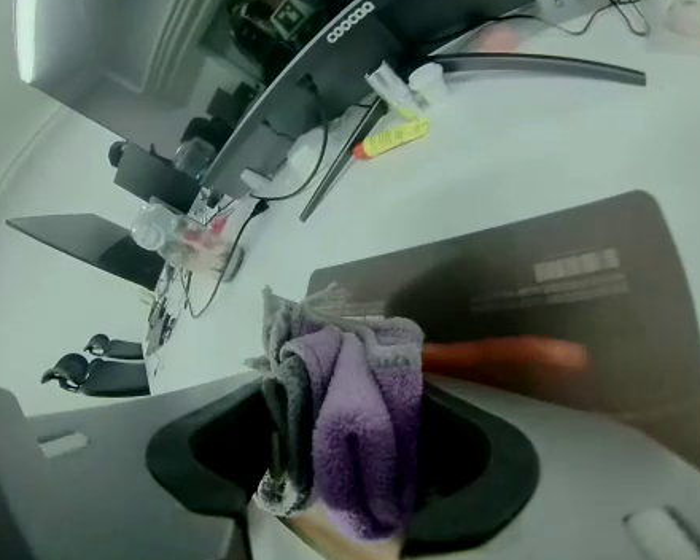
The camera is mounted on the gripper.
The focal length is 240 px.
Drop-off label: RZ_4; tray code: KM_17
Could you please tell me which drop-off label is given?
RZ_4
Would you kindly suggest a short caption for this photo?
Gripper at a cluttered desk
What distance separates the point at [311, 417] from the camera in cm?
8.3 centimetres
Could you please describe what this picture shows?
A black gripper holds a purple and grey cloth above a white desk, with a dark mat, monitors, cables, a yellow tube with a red tip and office chairs in view.
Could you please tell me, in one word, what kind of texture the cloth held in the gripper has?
Fuzzy
